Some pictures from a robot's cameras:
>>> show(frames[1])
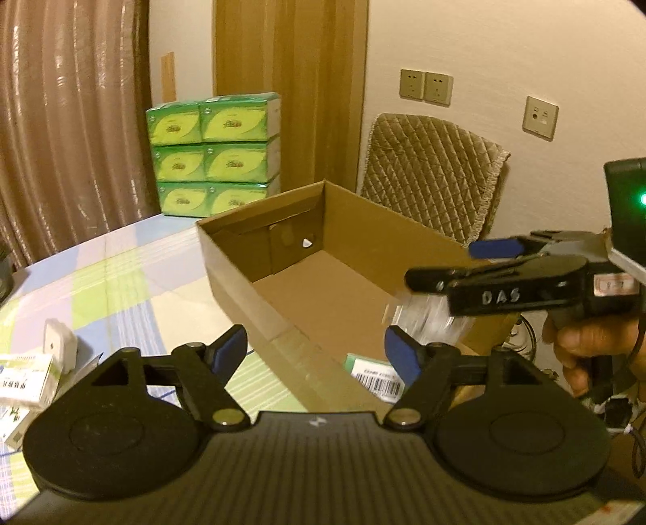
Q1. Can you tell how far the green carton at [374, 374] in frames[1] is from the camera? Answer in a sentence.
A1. The green carton at [374, 374] in frames[1] lies at roughly 8 inches from the camera.

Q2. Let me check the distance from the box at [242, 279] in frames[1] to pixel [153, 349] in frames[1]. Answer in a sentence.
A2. The direct distance between the box at [242, 279] in frames[1] and pixel [153, 349] in frames[1] works out to 8 inches.

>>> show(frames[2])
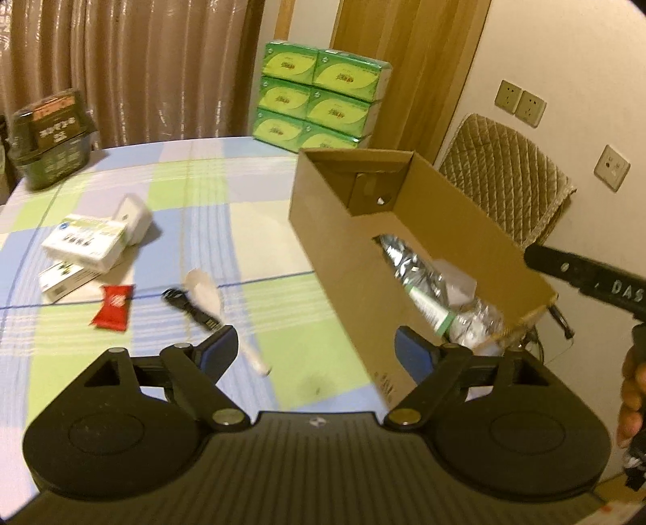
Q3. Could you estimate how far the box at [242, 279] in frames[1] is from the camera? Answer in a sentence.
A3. The distance from the camera to the box at [242, 279] in frames[1] is 10 inches.

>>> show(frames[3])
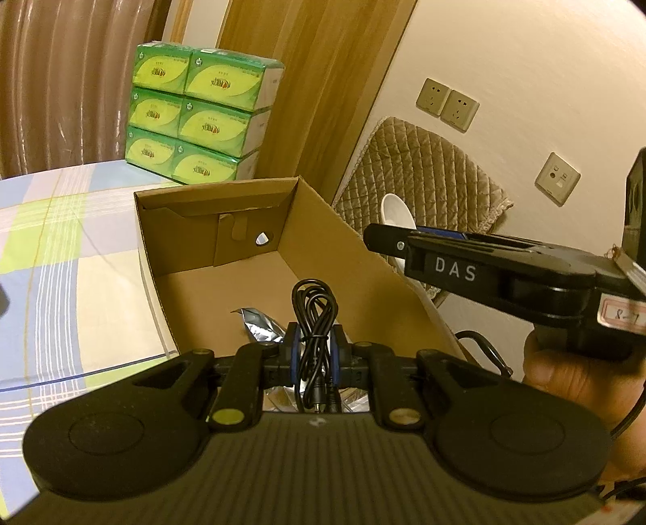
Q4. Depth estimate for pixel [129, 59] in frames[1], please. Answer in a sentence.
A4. Looking through the camera, pixel [129, 59] in frames[1] is about 36 inches away.

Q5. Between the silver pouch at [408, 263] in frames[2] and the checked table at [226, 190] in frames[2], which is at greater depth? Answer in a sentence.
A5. Given the silver pouch at [408, 263] in frames[2] and the checked table at [226, 190] in frames[2], the farther one from the lens is the checked table.

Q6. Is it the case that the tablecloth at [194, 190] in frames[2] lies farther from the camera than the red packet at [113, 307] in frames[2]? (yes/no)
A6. Yes.

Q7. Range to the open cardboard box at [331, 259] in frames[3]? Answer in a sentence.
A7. Relative to the camera, the open cardboard box at [331, 259] in frames[3] sits at a depth of 14 inches.

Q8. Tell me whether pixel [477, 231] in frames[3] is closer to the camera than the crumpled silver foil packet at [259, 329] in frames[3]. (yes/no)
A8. No.

